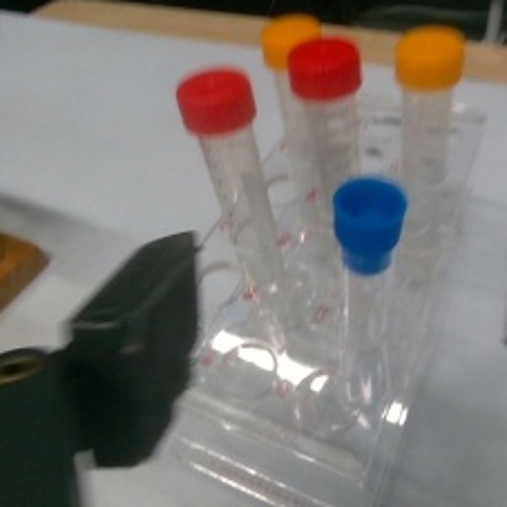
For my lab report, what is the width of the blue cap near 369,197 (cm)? 1.4 cm.
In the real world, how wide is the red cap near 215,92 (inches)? 0.7 in.
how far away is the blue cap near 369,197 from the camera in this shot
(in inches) 4.3 in.
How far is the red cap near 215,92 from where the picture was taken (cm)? 12.8 cm.
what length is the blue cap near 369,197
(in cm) 2.2 cm.
